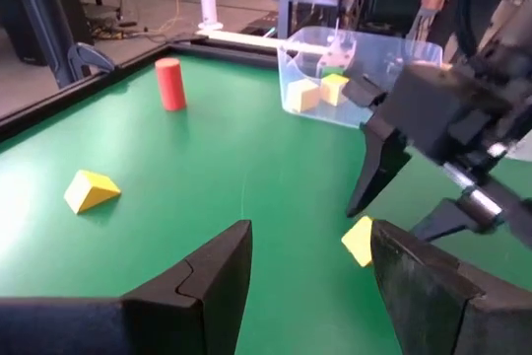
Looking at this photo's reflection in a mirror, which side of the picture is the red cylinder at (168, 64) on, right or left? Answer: right
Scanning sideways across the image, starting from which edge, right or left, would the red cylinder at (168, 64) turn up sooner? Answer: left
